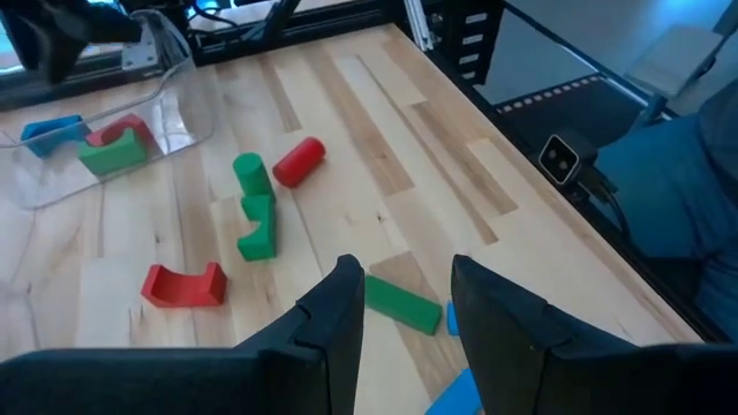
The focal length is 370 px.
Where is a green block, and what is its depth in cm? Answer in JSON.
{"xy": [413, 310], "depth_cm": 31.8}
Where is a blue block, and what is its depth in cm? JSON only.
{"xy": [73, 133], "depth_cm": 46.2}
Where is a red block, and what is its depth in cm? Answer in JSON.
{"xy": [173, 289], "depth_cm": 33.6}
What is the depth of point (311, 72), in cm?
57.3
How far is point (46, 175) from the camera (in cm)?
44.7
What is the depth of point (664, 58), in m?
0.636
